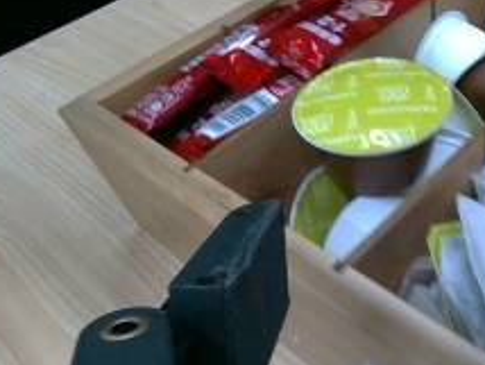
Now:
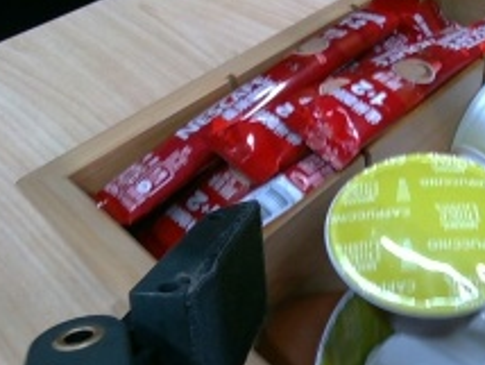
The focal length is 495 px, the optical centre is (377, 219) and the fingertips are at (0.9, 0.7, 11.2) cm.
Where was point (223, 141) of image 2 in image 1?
[217, 69]
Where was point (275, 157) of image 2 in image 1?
[257, 76]
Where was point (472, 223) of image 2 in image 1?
[403, 96]
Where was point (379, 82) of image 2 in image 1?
[340, 16]
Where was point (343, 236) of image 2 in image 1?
[305, 113]
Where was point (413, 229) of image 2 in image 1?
[358, 103]
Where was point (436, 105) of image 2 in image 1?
[389, 33]
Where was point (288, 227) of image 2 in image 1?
[269, 123]
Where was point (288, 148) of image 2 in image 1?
[269, 69]
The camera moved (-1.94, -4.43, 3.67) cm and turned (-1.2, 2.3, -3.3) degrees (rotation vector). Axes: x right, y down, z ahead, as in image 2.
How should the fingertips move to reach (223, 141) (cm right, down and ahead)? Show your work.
In image 1: (217, 69)
Lens distortion: small
Corrected for the turn = (217, 69) rotated by (1.2, -2.3, 3.3) degrees = (203, 46)
Disparity in y = 46 - 141 = -95 px
Pixels from centre = 46 - 219 = -173 px
Depth = (focal length * move down - pixels from centre * move ahead) / disparity = (495 * (-4.43) - (-173) * 3.67) / (-95) = (-2192.85 - (-634.91)) / (-95) = -1557.94 / (-95) = 16.4 cm
Right of the camera = (x - centre x) * depth / focal length = (223 - 377) * 16.4 / 495 = -5.1 cm
Down from the camera = (y - centre y) * depth / focal length = (141 - 219) * 16.4 / 495 = -2.6 cm
Offset = (right, down, depth) - fingertips = (-5.1, -2.6, 16.4) - (0.9, 0.7, 11.2) = (-6.0, -3.3, 5.2) cm
If I closed now, would that point be between the fingertips? no
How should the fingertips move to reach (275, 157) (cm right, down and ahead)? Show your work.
In image 1: (257, 76)
Lens distortion: small
Corrected for the turn = (257, 76) rotated by (1.2, -2.3, 3.3) degrees = (244, 56)
Disparity in y = 56 - 157 = -101 px
Pixels from centre = 56 - 219 = -163 px
Depth = (focal length * move down - pixels from centre * move ahead) / disparity = (495 * (-4.43) - (-163) * 3.67) / (-101) = (-2192.85 - (-598.21)) / (-101) = -1594.64 / (-101) = 15.8 cm
Right of the camera = (x - centre x) * depth / focal length = (275 - 377) * 15.8 / 495 = -3.3 cm
Down from the camera = (y - centre y) * depth / focal length = (157 - 219) * 15.8 / 495 = -2.0 cm
Offset = (right, down, depth) - fingertips = (-3.3, -2.0, 15.8) - (0.9, 0.7, 11.2) = (-4.2, -2.7, 4.6) cm
If I closed now, would that point be between the fingertips? no
